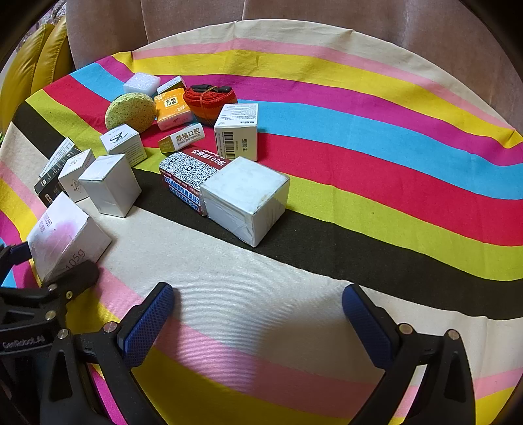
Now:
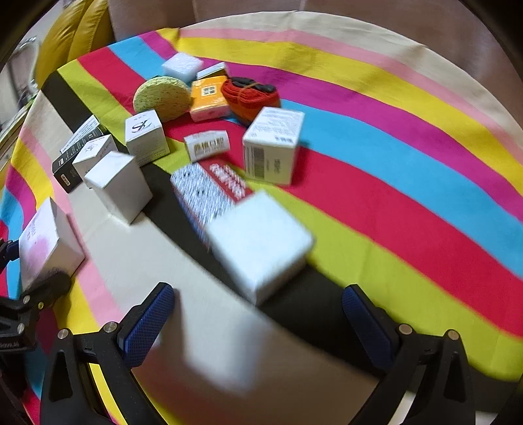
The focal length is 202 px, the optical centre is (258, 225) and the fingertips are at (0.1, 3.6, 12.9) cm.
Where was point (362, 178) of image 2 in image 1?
[315, 146]
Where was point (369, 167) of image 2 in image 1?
[320, 137]
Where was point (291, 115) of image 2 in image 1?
[248, 106]
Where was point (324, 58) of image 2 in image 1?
[266, 58]
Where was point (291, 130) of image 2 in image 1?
[251, 116]
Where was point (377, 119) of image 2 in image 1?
[319, 100]
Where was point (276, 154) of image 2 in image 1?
[242, 135]
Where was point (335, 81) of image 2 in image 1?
[279, 76]
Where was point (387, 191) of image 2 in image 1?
[339, 151]
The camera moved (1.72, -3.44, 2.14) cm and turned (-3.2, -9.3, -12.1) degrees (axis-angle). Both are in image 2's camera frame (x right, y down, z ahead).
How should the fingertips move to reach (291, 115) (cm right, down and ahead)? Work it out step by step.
Same point in image 1: (248, 106)
Lens distortion: too large to triangulate
Estimated depth ≈ 15.1 cm
Right of the camera ≈ 2.7 cm
Down from the camera ≈ -9.3 cm
From the fingertips = (right, down, depth) - fingertips = (2.7, -9.3, 15.1) - (0.1, 3.6, 12.9) = (2.6, -12.9, 2.2) cm
Would closing now pinch that exact spot? no
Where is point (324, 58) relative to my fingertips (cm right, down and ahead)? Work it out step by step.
Same point in image 1: (266, 58)
Lens distortion: too large to triangulate
Estimated depth ≈ 15.5 cm
Right of the camera ≈ 7.1 cm
Down from the camera ≈ -18.3 cm
From the fingertips = (right, down, depth) - fingertips = (7.1, -18.3, 15.5) - (0.1, 3.6, 12.9) = (7.0, -21.9, 2.6) cm
Would closing now pinch that exact spot? no
